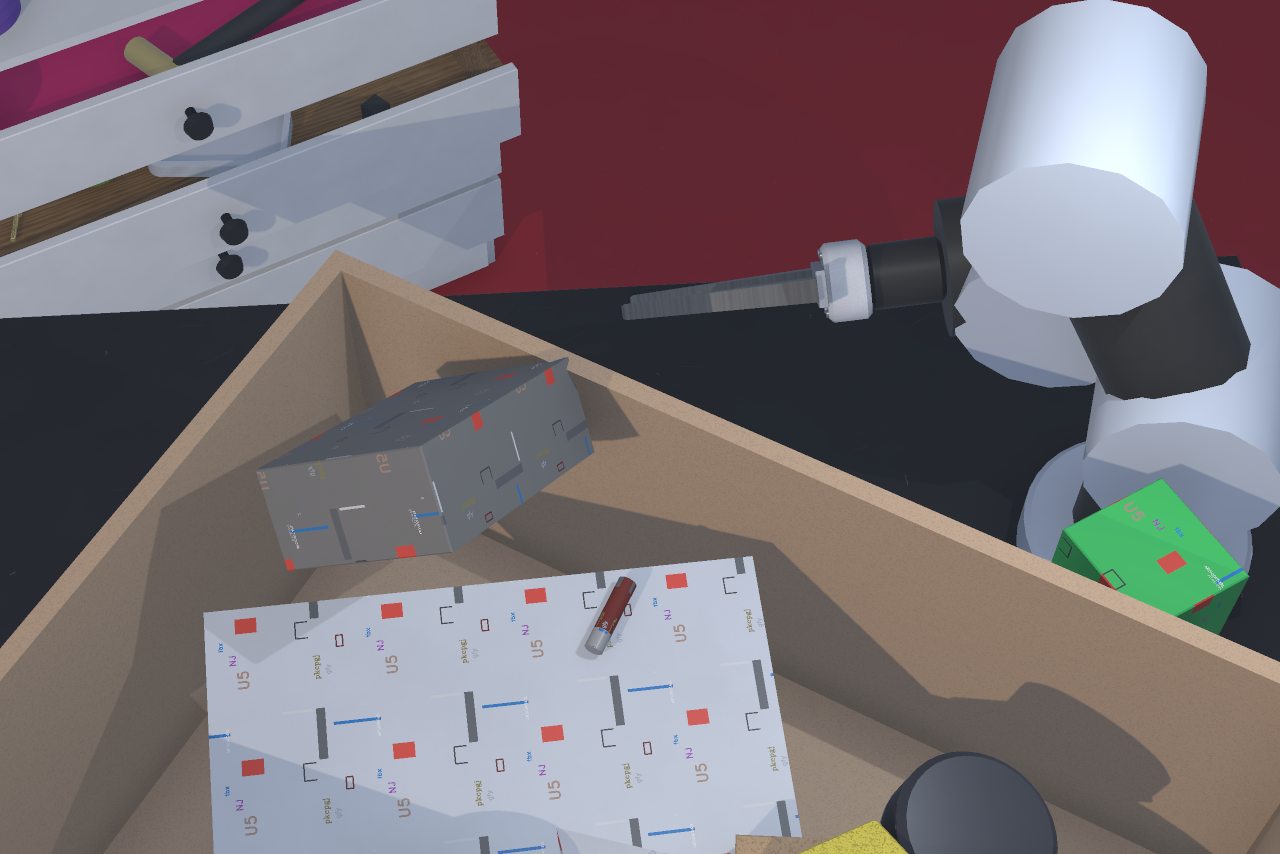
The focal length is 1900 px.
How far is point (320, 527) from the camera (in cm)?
94.9
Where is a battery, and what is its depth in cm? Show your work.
Location: (610, 615)
Edge pixels: (591, 652), (629, 578)
Apparent size = √((629 - 591)² + (652 - 578)²) = 83 px
Actual size ≈ 4.6 cm
Distance from the camera = focal length · actual size / apparent size = 1900 · 4.6 / 83 = 105.3 cm
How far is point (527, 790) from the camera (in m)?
0.976
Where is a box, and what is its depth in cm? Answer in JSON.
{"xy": [426, 466], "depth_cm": 90.8}
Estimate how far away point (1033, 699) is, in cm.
104.5
